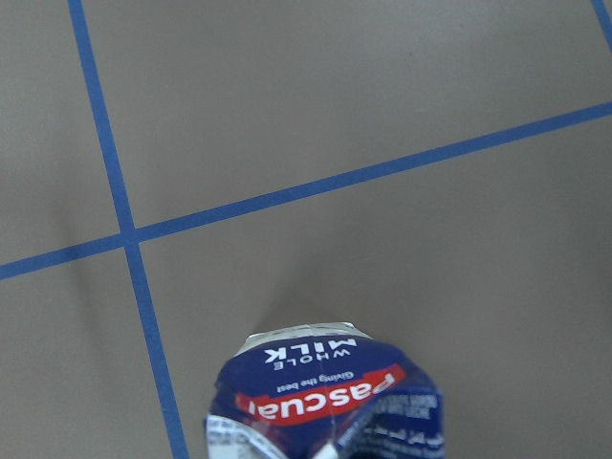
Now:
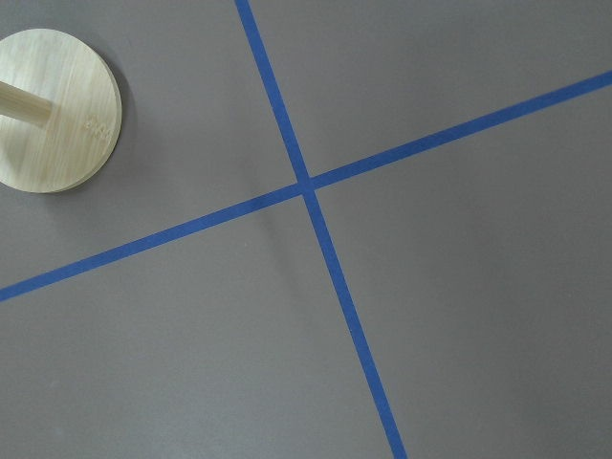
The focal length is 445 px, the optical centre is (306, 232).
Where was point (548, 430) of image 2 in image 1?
out of view
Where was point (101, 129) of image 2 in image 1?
out of view
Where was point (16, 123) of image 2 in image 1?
out of view
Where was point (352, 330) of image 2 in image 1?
[164, 408]
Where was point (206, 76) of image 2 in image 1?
[35, 113]
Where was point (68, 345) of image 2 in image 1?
out of view
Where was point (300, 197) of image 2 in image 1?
[122, 249]
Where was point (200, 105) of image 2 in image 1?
[23, 142]
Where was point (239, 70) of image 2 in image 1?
[72, 110]
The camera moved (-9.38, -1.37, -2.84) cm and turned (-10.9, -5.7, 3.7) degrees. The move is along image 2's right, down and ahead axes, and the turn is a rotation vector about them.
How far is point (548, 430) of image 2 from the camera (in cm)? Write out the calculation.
Match in image 1: out of view, so can't triangulate
Depth by eye ≈ 34.4 cm
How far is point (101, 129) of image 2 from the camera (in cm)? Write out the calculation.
Match in image 1: out of view, so can't triangulate
Depth by eye ≈ 34.5 cm
